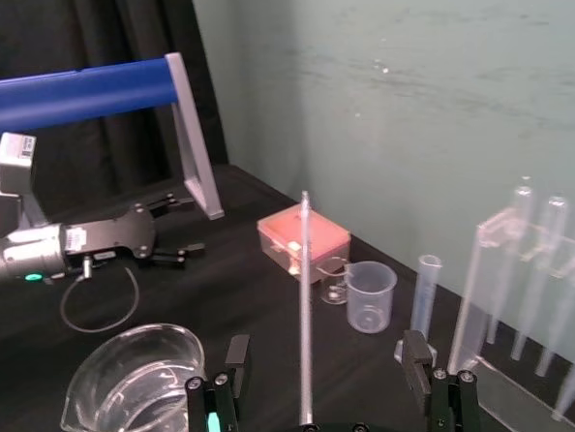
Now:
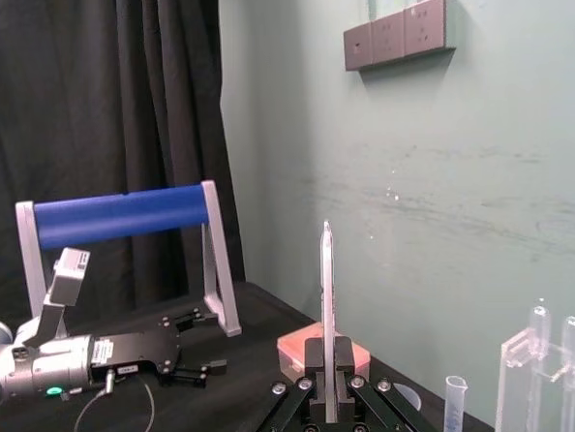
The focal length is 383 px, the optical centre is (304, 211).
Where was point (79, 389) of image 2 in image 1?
[61, 274]
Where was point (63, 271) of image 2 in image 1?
[6, 159]
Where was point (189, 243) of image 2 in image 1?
[165, 125]
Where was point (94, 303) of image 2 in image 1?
[77, 190]
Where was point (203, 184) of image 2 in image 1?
[168, 57]
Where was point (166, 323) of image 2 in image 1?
[140, 209]
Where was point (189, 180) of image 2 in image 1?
[153, 53]
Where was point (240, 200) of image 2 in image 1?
[219, 78]
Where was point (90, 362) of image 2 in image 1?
[64, 250]
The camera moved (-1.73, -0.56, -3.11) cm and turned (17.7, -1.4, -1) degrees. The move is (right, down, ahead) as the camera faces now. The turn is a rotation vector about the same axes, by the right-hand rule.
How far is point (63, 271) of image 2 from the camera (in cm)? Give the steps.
Match in image 1: (6, 159)
Lens distortion: small
With the camera's turn undone = (6, 159) rotated by (-17.7, 1.4, 1) degrees = (20, 273)
Parallax in x = 20 - 63 = -43 px
Pixels from centre = 20 - 304 = -284 px
Depth = (focal length * move right - pixels from centre * move ahead) / parallax = (383 * (-1.73) - (-284) * (-3.11)) / (-43) = (-662.59 - 883.24) / (-43) = -1545.83 / (-43) = 35.9 cm
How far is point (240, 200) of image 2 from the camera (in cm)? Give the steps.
Match in image 1: (219, 78)
Lens distortion: small
With the camera's turn undone = (219, 78) rotated by (-17.7, 1.4, 1) degrees = (234, 200)
Parallax in x = 234 - 240 = -6 px, too small to triangulate
Estimated depth ≈ 154.8 cm
